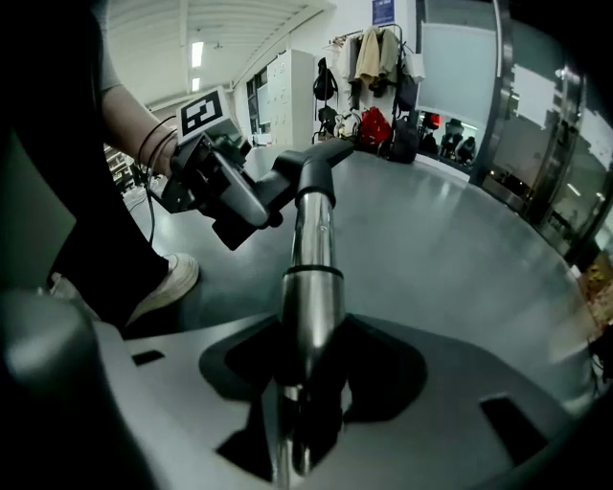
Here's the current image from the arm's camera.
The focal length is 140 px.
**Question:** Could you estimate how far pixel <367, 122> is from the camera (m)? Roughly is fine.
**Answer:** 1.17 metres.

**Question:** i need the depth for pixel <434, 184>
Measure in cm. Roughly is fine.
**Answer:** 84 centimetres.

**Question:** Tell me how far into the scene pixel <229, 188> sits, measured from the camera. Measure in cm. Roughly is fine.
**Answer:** 14 centimetres.

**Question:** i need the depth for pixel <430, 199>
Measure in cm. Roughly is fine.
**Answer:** 63 centimetres.

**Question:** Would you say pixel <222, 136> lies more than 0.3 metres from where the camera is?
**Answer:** No.

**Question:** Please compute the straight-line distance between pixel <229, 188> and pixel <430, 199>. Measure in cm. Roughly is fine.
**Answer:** 90 centimetres.

